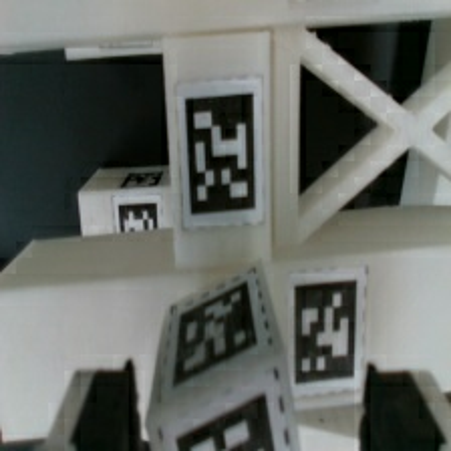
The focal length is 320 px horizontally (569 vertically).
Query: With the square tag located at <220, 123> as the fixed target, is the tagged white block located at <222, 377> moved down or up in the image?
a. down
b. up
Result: b
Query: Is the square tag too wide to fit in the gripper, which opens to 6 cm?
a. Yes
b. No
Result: b
